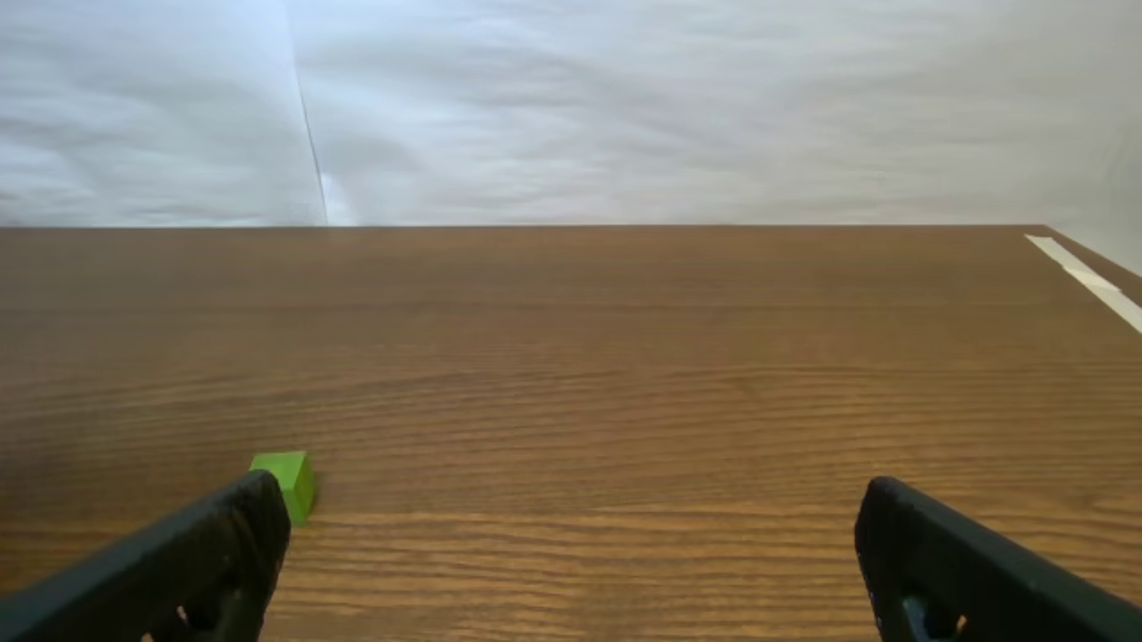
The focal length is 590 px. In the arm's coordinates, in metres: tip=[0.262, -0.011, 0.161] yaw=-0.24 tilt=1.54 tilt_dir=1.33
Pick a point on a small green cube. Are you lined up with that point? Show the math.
Small green cube: at (288, 464)
Going straight down, the gripper lands: below the picture
Offset right in the picture ~ -0.147 m
Offset up in the picture ~ 0.151 m
Picture right, in the arm's axes = (cos(yaw), sin(yaw)) = (cos(-0.24), sin(-0.24)) = (0.971, -0.238)
Picture up, in the arm's axes = (-sin(yaw), cos(yaw)) = (0.238, 0.971)
Move = offset right * picture right + offset up * picture up = -0.147 * (0.971, -0.238) + 0.151 * (0.238, 0.971) = (-0.107, 0.182) m
New position = tip + move = (0.262, -0.011) + (-0.107, 0.182) = (0.155, 0.171) m
Distance to move = sqrt((-0.107)**2 + 0.182**2) = 0.211 m
Lined up (within 0.02 m)? 0.211 >= 0.02, so no
